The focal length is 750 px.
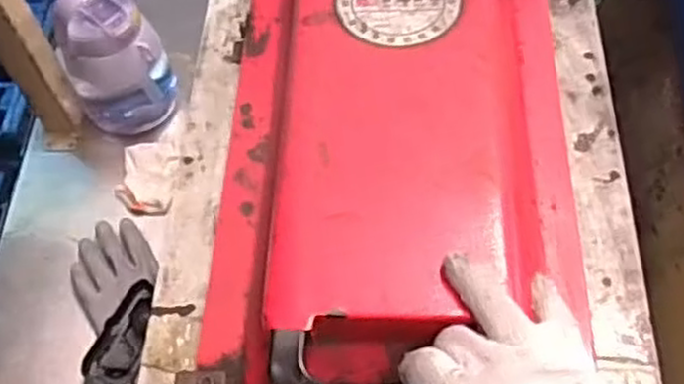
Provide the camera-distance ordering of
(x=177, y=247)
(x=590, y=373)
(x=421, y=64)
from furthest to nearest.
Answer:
(x=177, y=247) → (x=421, y=64) → (x=590, y=373)

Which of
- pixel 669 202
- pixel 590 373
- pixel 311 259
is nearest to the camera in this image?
pixel 590 373

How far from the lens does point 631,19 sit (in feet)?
2.812

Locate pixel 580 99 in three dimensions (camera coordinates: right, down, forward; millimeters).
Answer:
(223, -87, 706)

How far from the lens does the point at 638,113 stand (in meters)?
0.814

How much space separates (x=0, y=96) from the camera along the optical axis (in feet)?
3.145

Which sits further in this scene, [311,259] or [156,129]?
[156,129]

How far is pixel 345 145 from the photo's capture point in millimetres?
526

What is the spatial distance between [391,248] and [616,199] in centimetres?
26.0

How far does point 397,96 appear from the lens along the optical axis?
54.9cm

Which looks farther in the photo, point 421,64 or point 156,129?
point 156,129

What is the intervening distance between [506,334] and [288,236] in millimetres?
153

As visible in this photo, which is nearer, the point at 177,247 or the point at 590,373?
the point at 590,373

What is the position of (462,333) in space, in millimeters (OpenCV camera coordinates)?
(70, 82, 439)

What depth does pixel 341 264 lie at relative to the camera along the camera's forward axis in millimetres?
482

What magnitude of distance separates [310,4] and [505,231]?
245mm

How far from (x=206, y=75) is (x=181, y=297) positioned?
0.239 metres

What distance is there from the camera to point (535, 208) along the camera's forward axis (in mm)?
587

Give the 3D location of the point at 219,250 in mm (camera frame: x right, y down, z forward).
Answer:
(-96, 46, 594)

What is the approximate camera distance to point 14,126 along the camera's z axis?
0.941 metres

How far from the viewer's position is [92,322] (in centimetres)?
76.3

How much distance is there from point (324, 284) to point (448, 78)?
187mm

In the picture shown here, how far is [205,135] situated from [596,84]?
0.372 meters
